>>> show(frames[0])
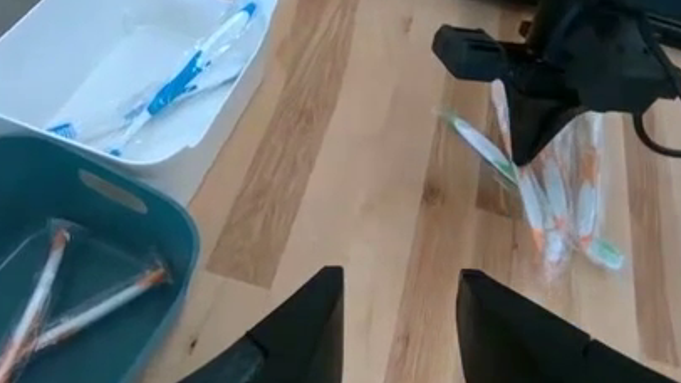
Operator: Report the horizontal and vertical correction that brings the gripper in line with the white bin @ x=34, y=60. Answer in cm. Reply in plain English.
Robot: Correction is 23 cm to the left and 1 cm up.
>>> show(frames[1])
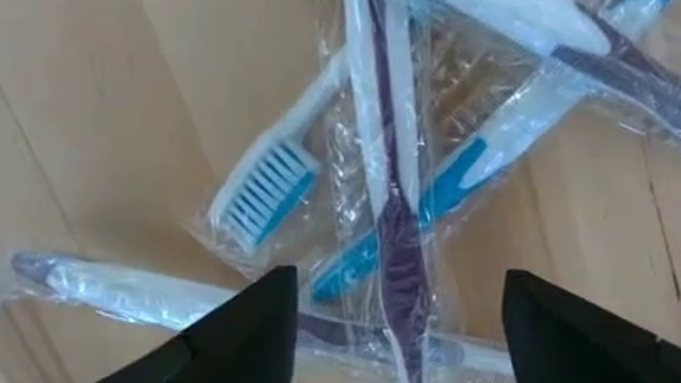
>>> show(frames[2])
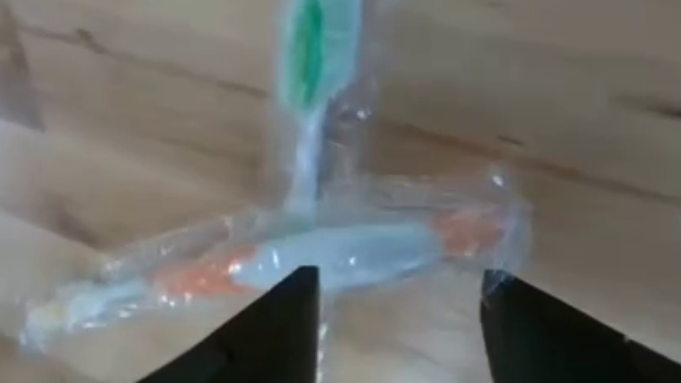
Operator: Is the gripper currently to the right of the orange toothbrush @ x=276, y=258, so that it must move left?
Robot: Yes.
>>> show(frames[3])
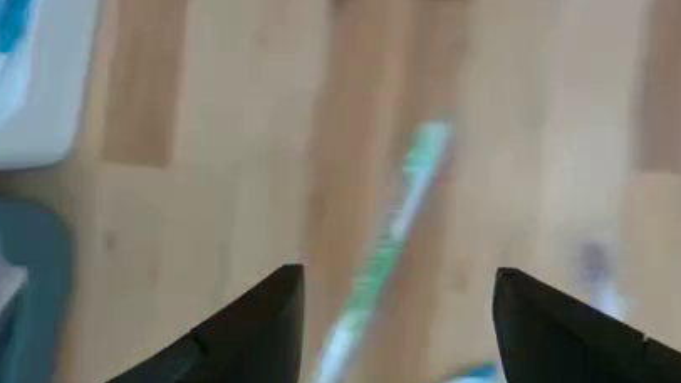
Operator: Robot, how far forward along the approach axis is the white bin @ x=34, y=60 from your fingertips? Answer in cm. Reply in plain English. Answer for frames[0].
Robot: 28 cm from the fingertips.
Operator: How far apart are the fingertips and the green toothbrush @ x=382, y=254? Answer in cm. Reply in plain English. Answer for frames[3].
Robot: I'd put it at 20 cm.
